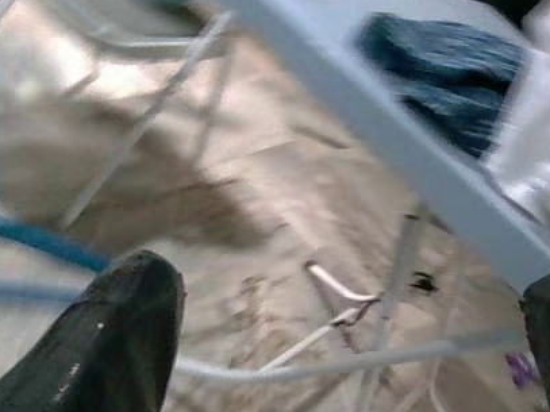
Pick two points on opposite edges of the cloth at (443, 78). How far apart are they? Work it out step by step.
Physical size ≈ 13.9 cm
Edges: (360, 46), (502, 102)
Size in pixels = sqrt((502 - 360)^2 + (102 - 46)^2) = 153 px
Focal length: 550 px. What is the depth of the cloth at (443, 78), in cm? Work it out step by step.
Depth = focal length * physical size / size in pixels = 550 * 13.9 / 153 = 50.0 cm
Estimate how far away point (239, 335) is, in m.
1.18
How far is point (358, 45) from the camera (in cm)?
50.6
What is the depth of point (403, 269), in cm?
77.8
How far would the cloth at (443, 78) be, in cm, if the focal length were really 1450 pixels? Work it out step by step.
Depth = focal length * physical size / size in pixels = 1450 * 13.9 / 153 = 131.7 cm
